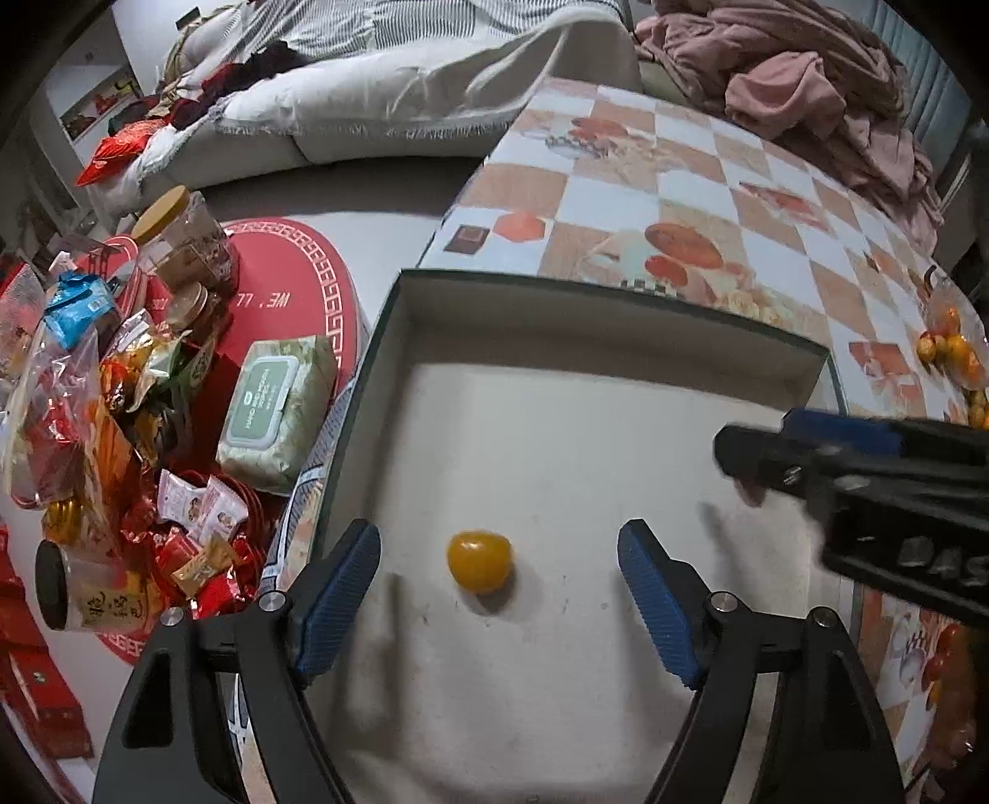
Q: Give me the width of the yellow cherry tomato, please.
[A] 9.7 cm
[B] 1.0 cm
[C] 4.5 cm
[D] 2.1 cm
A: D
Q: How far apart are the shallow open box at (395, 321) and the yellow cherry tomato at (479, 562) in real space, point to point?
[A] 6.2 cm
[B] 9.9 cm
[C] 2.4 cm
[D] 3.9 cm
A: B
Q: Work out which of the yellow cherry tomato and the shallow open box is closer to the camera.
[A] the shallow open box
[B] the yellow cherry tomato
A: B
